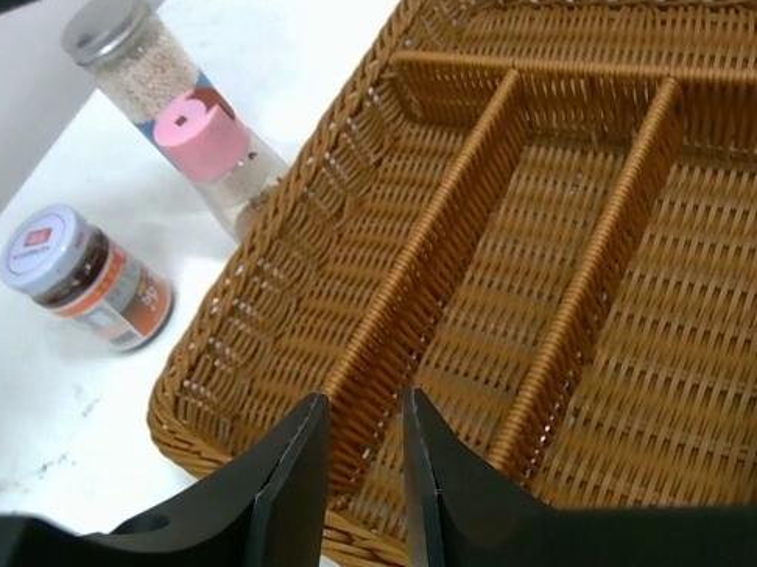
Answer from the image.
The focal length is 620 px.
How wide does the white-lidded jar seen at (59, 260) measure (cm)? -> That'd be about 5.6 cm.
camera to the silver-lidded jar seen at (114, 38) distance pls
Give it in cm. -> It's 35.7 cm away.
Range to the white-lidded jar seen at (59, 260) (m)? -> Close to 0.363 m.
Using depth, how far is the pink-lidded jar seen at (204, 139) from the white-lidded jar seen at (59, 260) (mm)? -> Close to 115 mm.
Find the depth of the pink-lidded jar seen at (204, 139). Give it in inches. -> About 13.7 in from the camera.
